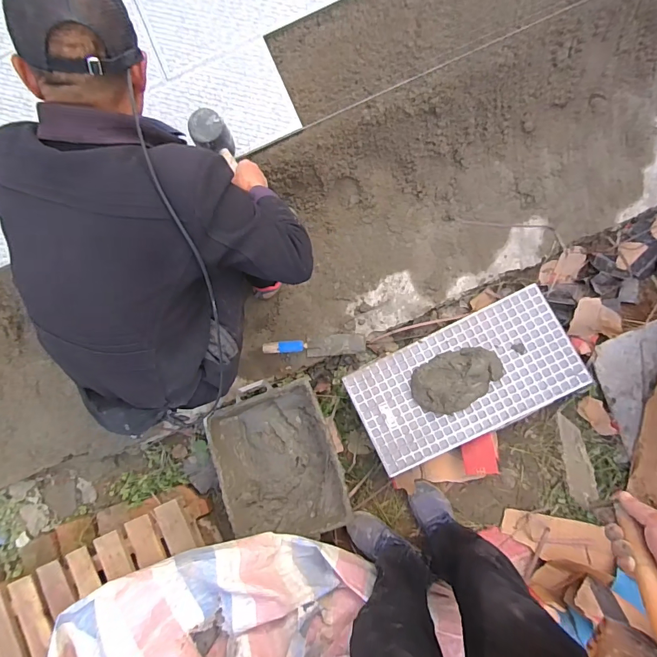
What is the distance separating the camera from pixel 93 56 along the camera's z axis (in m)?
0.577

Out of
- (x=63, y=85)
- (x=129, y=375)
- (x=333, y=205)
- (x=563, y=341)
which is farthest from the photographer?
(x=333, y=205)

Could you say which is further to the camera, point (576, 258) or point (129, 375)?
point (576, 258)

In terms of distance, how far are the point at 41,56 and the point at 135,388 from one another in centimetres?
54.9

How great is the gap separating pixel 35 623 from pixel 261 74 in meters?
1.619

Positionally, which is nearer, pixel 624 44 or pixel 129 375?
pixel 129 375

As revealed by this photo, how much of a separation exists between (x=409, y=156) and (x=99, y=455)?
1.280m

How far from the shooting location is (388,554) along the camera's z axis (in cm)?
102.5

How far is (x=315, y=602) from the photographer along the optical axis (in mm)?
961

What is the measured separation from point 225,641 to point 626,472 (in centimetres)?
114.8

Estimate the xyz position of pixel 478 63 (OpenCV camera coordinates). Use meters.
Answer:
(0.399, -0.707, 1.102)

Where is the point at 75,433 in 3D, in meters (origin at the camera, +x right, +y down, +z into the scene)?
(-0.764, 0.318, 1.250)

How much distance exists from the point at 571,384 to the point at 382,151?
32.23 inches

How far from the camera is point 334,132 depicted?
110.9 centimetres

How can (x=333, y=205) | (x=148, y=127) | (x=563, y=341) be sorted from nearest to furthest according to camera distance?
(x=148, y=127) → (x=563, y=341) → (x=333, y=205)

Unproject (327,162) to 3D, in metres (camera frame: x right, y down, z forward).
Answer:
(-0.002, -0.455, 1.131)

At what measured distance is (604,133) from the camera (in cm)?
119.5

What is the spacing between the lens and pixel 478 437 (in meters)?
1.108

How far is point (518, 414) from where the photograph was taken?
1.112m

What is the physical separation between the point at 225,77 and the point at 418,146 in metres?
0.569

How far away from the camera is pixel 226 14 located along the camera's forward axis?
1.153 meters

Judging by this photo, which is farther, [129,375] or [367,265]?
[367,265]

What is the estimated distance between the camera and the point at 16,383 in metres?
1.242
